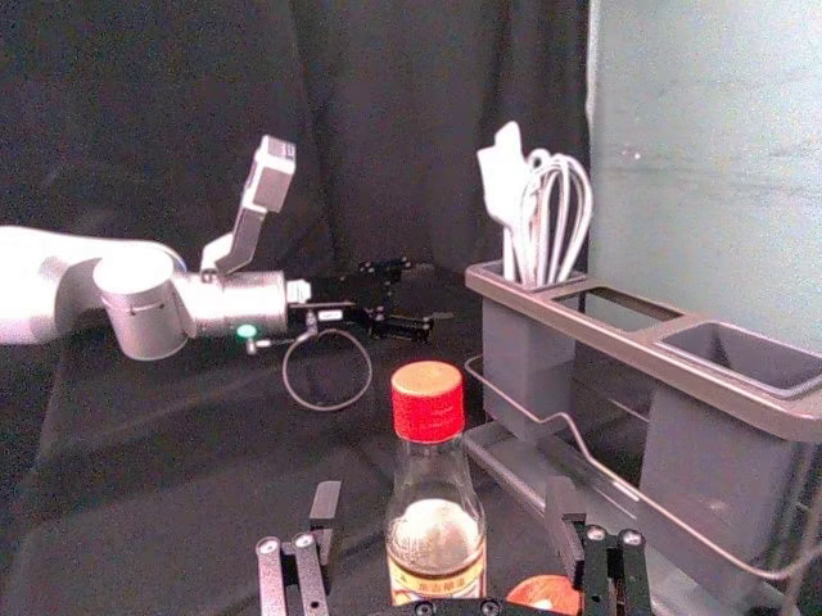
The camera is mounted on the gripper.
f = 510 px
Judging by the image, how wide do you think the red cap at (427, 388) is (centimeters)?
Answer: A gripper closing on the red cap at (427, 388) needs an opening of about 2.7 cm.
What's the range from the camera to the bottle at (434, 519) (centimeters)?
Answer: Along the camera's viewing axis, the bottle at (434, 519) is 21.4 cm out.
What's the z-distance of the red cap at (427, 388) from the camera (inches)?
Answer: Relative to the camera, the red cap at (427, 388) sits at a depth of 7.8 in.
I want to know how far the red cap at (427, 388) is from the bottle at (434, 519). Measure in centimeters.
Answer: The vector from the red cap at (427, 388) to the bottle at (434, 519) has a length of 6.0 cm.
